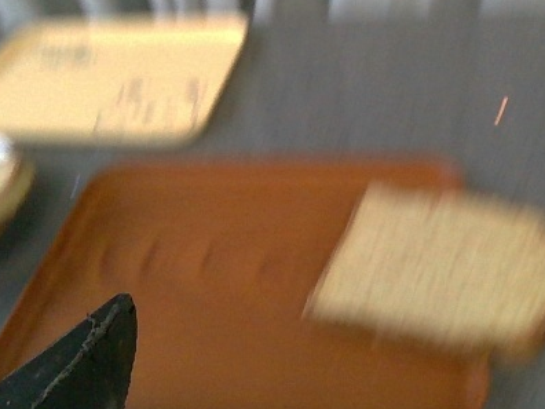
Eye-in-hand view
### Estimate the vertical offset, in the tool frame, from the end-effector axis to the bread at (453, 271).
down: 135 millimetres

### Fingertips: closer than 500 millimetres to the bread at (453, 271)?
yes

